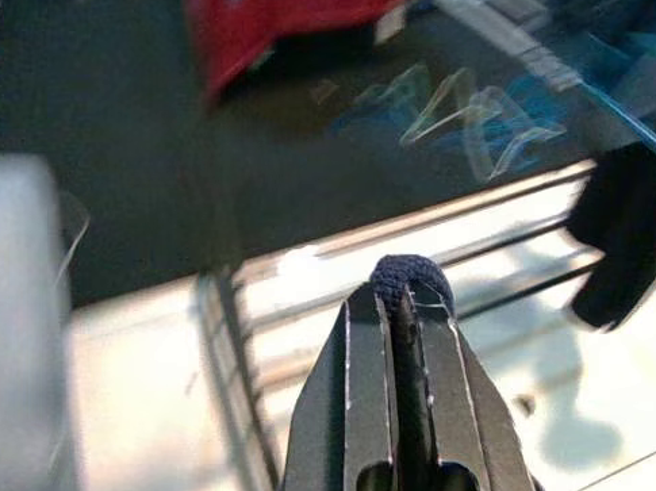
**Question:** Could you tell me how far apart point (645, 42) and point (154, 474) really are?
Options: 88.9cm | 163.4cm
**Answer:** 88.9cm

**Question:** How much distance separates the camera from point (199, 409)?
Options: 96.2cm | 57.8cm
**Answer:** 96.2cm

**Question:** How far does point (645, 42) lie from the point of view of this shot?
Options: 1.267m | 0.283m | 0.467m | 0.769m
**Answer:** 0.467m

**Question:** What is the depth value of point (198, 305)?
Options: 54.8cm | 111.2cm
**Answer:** 111.2cm

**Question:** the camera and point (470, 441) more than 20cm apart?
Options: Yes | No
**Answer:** No

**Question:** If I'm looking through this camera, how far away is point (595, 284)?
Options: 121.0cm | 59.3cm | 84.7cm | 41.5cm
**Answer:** 84.7cm

